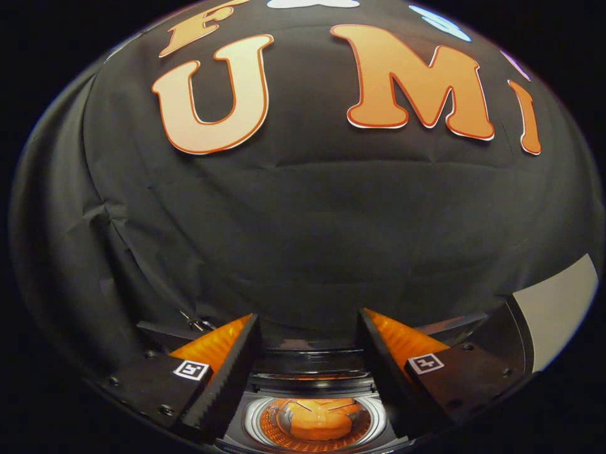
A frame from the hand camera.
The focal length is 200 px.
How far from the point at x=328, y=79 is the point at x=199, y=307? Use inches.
approx. 35.8 in
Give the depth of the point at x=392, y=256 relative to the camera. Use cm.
approx. 47.3 cm
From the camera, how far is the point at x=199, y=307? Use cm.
approx. 66.7 cm
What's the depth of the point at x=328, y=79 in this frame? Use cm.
approx. 28.1 cm
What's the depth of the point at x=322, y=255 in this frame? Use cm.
approx. 49.3 cm
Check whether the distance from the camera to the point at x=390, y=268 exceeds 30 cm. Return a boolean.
true
